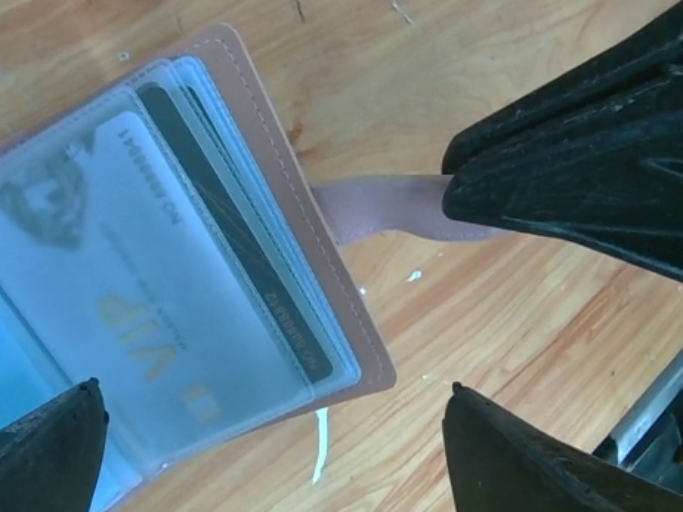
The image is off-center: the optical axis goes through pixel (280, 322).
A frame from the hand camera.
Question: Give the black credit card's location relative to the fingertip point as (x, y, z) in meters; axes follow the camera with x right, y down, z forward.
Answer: [-0.024, -0.064, 0.000]

